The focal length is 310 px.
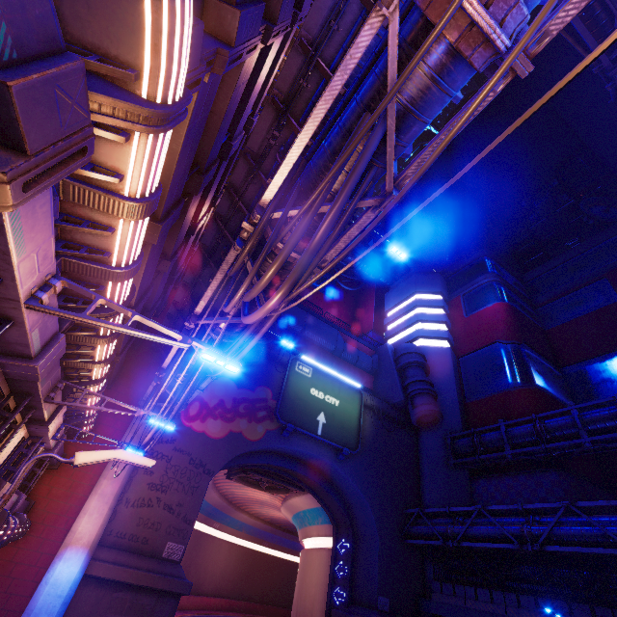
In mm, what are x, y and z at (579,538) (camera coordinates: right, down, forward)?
(13546, 11477, 15398)

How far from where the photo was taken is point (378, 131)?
4.97 metres

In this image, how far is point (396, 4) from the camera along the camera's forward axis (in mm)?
3938

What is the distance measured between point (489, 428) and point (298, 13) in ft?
94.8

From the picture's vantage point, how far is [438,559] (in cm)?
2191

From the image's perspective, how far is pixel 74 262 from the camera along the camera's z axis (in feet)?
18.6

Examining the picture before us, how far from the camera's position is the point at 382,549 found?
72.1 ft

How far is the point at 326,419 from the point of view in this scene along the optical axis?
23969 mm

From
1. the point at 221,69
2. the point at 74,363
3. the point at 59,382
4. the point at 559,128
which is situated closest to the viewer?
the point at 221,69

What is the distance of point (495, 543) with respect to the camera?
1958cm

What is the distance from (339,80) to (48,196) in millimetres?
4333

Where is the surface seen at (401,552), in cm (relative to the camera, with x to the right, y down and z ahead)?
(682, 1792, 2262)

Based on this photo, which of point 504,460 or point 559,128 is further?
point 559,128

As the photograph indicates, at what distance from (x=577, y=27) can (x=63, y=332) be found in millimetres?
21159

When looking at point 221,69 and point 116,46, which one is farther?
point 221,69

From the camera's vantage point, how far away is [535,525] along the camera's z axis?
1725 cm

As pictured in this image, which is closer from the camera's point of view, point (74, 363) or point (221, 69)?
point (221, 69)

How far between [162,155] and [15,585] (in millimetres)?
20609

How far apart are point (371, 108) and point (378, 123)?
0.45 meters

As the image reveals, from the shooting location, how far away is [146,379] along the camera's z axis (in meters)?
20.9

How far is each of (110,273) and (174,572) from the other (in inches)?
659

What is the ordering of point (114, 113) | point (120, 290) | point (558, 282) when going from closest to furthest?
1. point (114, 113)
2. point (120, 290)
3. point (558, 282)

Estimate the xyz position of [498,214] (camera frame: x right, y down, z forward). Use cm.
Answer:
(3985, -1967, 6456)
